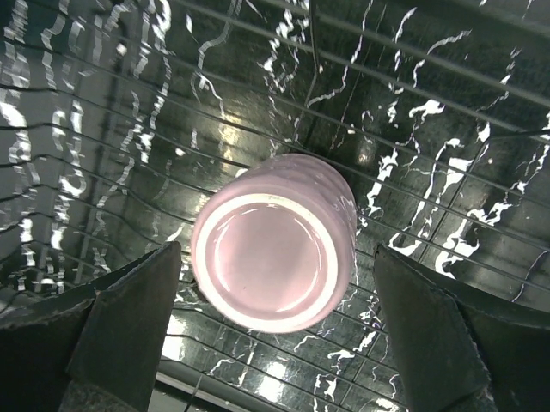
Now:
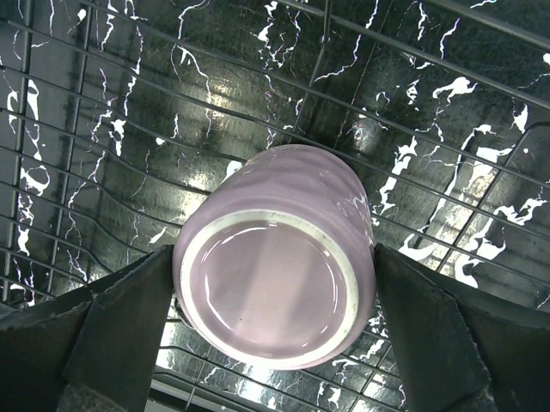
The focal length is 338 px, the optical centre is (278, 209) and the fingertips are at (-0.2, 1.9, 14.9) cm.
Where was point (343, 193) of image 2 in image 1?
[331, 189]
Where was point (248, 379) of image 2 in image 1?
[251, 371]
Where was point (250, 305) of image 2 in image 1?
[252, 275]
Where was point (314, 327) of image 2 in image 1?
[304, 293]
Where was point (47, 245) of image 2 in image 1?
[77, 242]
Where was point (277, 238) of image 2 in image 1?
[274, 217]
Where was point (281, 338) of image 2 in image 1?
[277, 303]
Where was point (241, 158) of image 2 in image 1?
[248, 165]
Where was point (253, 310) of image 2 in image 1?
[255, 278]
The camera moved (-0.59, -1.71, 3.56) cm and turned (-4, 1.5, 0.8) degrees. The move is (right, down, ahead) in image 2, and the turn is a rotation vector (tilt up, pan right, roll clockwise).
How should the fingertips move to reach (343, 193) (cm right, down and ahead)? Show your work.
Same point in image 1: (331, 189)
Lens distortion: small
Without the rotation = (331, 189) rotated by (4, -1.5, -0.8) degrees = (322, 165)
Shift in y = 165 - 193 = -28 px
Pixels from centre = 165 - 209 = -44 px
Depth = (focal length * move down - pixels from centre * move ahead) / shift = (338 * (-1.71) - (-44) * 3.56) / (-28) = (-577.98 - (-156.64)) / (-28) = -421.34 / (-28) = 15.0 cm
Right of the camera = (x - centre x) * depth / focal length = (343 - 278) * 15.0 / 338 = 2.9 cm
Down from the camera = (y - centre y) * depth / focal length = (193 - 209) * 15.0 / 338 = -0.7 cm
Offset = (right, down, depth) - fingertips = (2.9, -0.7, 15.0) - (-0.2, 1.9, 14.9) = (3.1, -2.6, 0.1) cm
Would closing now pinch that exact spot? no
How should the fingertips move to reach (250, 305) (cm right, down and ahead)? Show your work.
Same point in image 1: (252, 275)
Lens distortion: small
Without the rotation = (252, 275) rotated by (4, -1.5, -0.8) degrees = (244, 251)
Shift in y = 251 - 305 = -54 px
Pixels from centre = 251 - 209 = 42 px
Depth = (focal length * move down - pixels from centre * move ahead) / shift = (338 * (-1.71) - 42 * 3.56) / (-54) = (-577.98 - 149.52) / (-54) = -727.5 / (-54) = 13.5 cm
Right of the camera = (x - centre x) * depth / focal length = (250 - 278) * 13.5 / 338 = -1.1 cm
Down from the camera = (y - centre y) * depth / focal length = (305 - 209) * 13.5 / 338 = 3.8 cm
Offset = (right, down, depth) - fingertips = (-1.1, 3.8, 13.5) - (-0.2, 1.9, 14.9) = (-0.9, 1.9, -1.4) cm
Would closing now pinch that exact spot? yes
